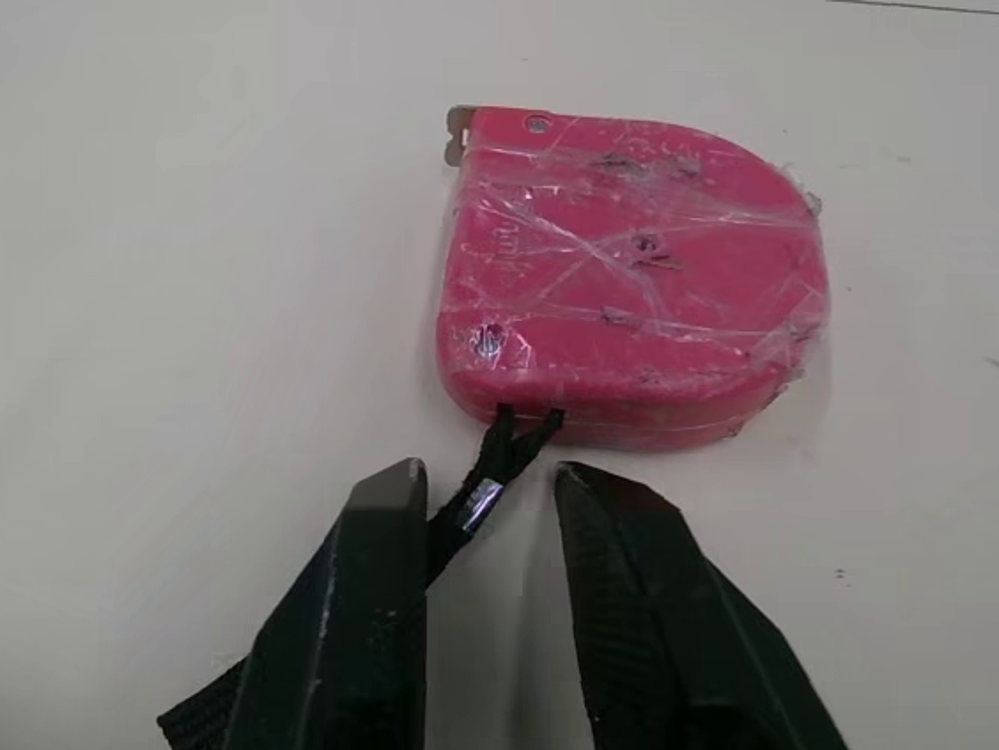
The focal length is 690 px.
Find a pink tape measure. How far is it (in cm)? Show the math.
Position in the image: (635, 273)
Edges: (444, 268), (827, 300)
Size in the image = √((827 - 444)² + (300 - 268)²) = 384 px
Physical size ≈ 5.7 cm
Distance = focal length · physical size / size in the image = 690 · 5.7 / 384 = 10.2 cm
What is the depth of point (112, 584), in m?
0.097
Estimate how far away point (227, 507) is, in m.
0.102
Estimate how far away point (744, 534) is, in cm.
9.8
